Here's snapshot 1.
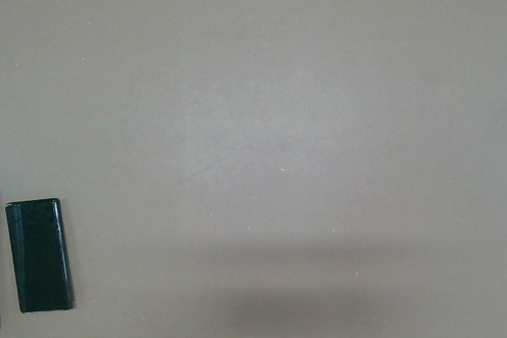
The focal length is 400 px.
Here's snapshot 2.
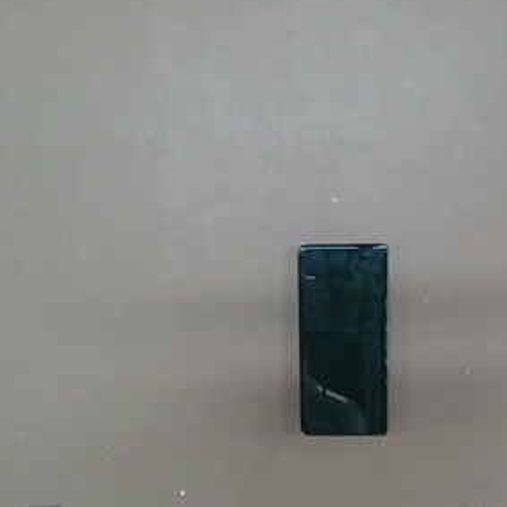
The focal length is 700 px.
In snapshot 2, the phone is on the right.
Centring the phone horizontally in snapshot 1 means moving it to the right.
